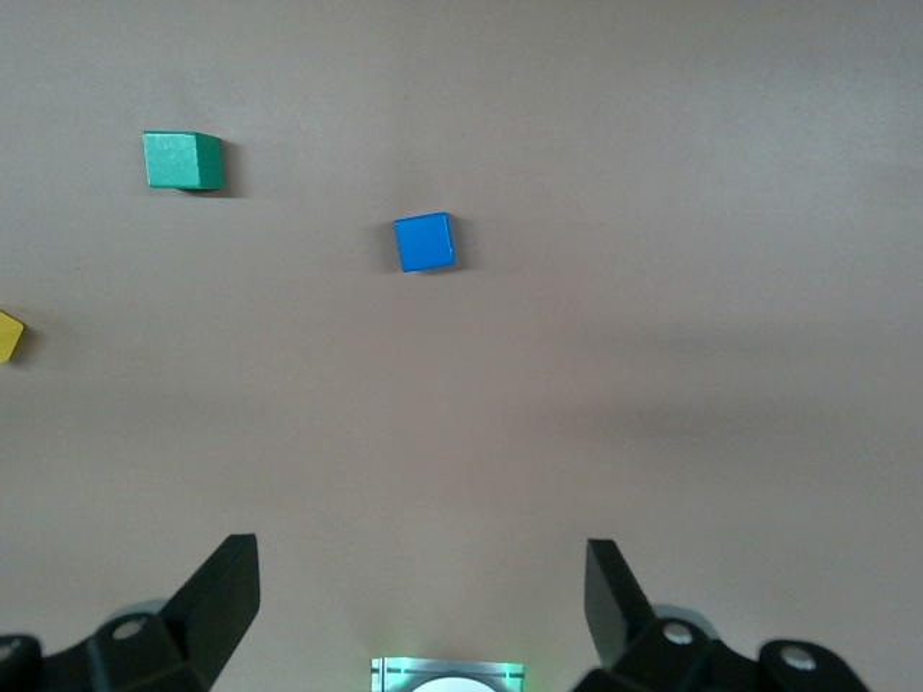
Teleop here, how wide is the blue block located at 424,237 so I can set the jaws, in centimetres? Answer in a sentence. The real-world width of the blue block located at 424,237 is close to 4.9 cm.
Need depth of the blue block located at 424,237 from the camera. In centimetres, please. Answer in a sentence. Looking through the camera, the blue block located at 424,237 is about 52.1 cm away.
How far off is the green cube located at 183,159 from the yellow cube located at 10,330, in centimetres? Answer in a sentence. The Euclidean distance from the yellow cube located at 10,330 to the green cube located at 183,159 measures 28.1 cm.
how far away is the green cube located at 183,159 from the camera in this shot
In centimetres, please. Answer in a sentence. The estimated depth of the green cube located at 183,159 from the camera is 50.1 cm.
